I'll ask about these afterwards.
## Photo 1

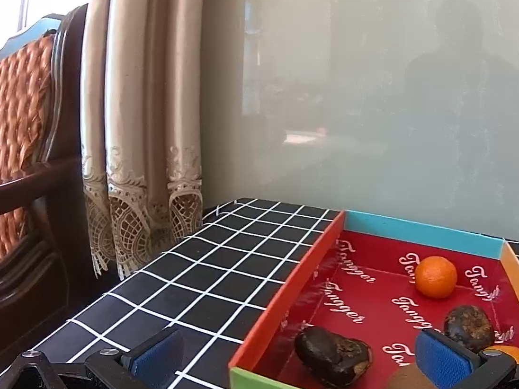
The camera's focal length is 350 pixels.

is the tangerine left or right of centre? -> right
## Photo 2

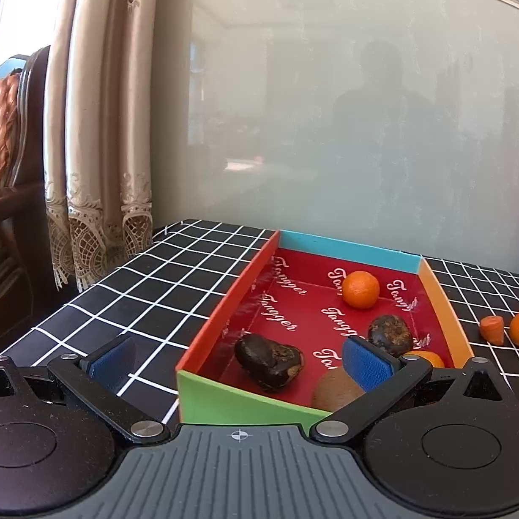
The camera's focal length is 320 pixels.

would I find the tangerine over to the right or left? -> right
